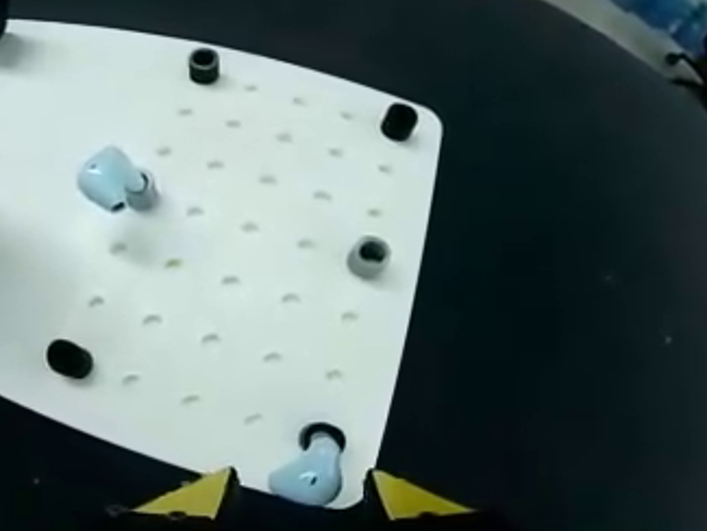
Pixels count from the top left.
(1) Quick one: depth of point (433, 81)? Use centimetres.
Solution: 20.9 cm
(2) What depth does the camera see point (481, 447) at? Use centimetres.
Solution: 15.2 cm
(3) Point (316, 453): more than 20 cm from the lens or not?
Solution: no
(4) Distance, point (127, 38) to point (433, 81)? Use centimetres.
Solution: 14.4 cm
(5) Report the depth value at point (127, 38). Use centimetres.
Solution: 16.9 cm
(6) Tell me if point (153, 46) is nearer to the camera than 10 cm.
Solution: no
